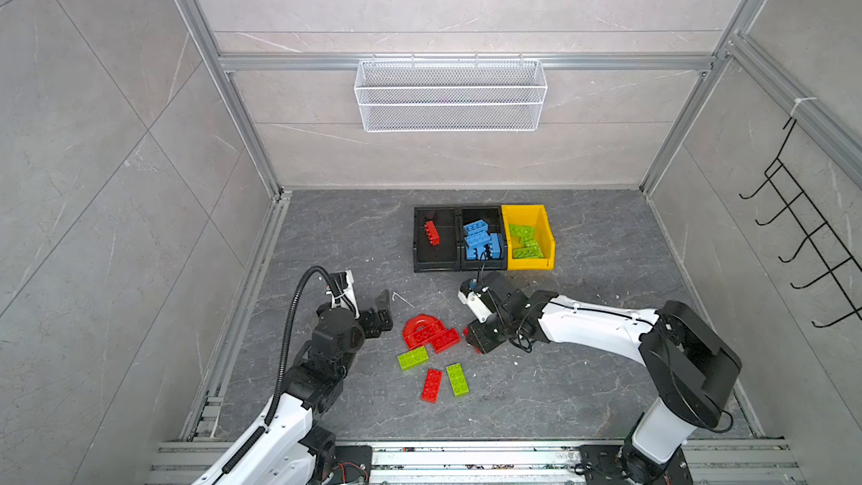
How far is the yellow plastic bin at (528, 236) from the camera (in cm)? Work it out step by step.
Opposite edges: (525, 202), (532, 271)
True span ≈ 19.5 cm
Apparent span = √((532 − 525)² + (271 − 202)²) = 69 px
Focal length ≈ 390 px
Distance = focal length × true span ÷ apparent span = 390 × 19.5 ÷ 69 = 110.2 cm
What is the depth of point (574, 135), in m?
1.112
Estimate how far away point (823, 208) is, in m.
0.701
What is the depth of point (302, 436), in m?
0.566
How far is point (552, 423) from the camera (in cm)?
80.8
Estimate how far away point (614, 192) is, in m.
1.233
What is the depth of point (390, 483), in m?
0.742
